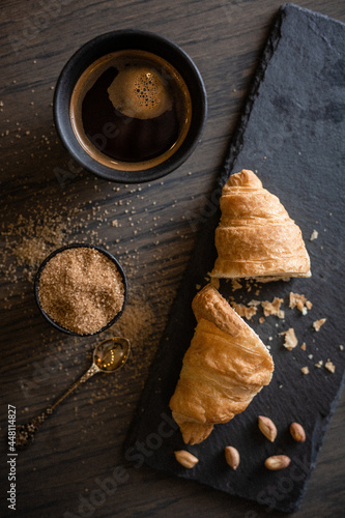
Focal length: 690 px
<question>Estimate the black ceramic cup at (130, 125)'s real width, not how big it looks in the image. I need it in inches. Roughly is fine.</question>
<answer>3 inches.</answer>
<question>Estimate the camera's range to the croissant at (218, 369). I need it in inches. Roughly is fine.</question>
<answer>15 inches.</answer>
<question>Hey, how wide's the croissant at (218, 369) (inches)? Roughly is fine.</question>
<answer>2 inches.</answer>
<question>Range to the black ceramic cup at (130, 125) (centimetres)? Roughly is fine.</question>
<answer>38 centimetres.</answer>
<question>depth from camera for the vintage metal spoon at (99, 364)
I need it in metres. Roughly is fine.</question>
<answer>0.41 metres.</answer>
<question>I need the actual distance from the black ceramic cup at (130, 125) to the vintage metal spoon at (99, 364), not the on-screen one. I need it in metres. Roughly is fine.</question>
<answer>0.14 metres.</answer>
